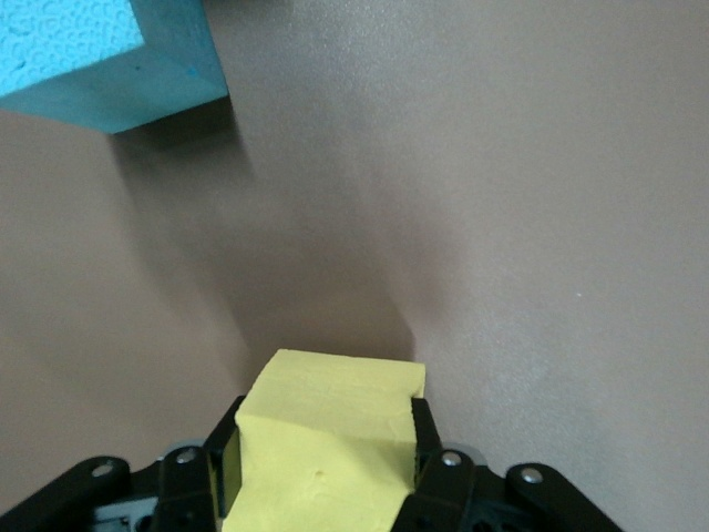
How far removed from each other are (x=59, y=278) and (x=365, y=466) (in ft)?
0.583

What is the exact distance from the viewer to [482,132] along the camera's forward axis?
173mm

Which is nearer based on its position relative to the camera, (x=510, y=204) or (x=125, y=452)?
(x=510, y=204)

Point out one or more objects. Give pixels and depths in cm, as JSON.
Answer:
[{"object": "yellow block", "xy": [321, 444], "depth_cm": 12.6}, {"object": "cyan block", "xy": [105, 50], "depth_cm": 12.4}]

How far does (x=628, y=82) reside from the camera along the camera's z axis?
0.164 meters

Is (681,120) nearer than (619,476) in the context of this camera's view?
Yes

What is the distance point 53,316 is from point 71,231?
45 mm

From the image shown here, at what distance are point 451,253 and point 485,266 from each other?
0.61 inches

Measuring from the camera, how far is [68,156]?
0.196 metres

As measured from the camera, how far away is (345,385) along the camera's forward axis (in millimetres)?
153

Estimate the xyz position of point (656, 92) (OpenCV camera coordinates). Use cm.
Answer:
(11.4, -6.8, 16.3)

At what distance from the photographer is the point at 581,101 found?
16.7 centimetres

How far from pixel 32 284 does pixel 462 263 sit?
0.207 metres

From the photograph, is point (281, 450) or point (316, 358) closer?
point (281, 450)

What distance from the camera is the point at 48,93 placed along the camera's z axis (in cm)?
13.7

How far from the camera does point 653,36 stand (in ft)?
0.526

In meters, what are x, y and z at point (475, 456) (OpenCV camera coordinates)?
(0.051, 0.080, 0.184)

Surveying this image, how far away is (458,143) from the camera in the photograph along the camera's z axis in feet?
0.575
